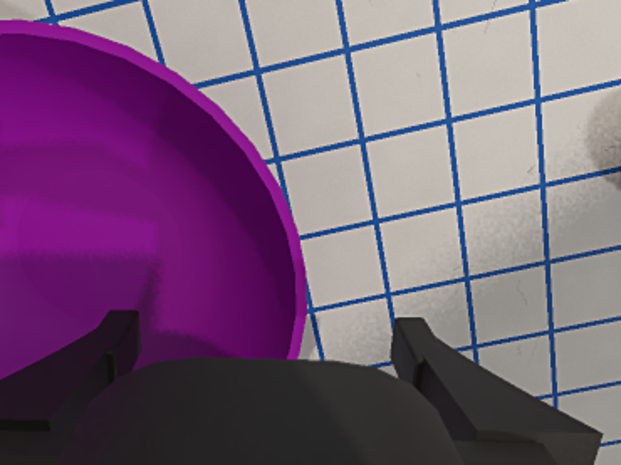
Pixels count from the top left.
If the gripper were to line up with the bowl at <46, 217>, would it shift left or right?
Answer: To line up with the bowl at <46, 217>, the gripper must shift left.
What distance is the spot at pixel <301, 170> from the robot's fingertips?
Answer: The spot at pixel <301, 170> lies roughly 6.4 centimetres from the fingertips.
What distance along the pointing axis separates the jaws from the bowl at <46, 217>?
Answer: Counting only the direction the gripper points, the bowl at <46, 217> is ahead of the jaw tips by 5.0 centimetres.
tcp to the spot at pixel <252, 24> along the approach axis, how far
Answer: Along the tool axis, the spot at pixel <252, 24> sits beyond the tool tip by 5.5 centimetres.
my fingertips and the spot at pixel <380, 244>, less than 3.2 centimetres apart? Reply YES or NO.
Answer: NO.
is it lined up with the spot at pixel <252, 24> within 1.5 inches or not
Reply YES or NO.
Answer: NO.
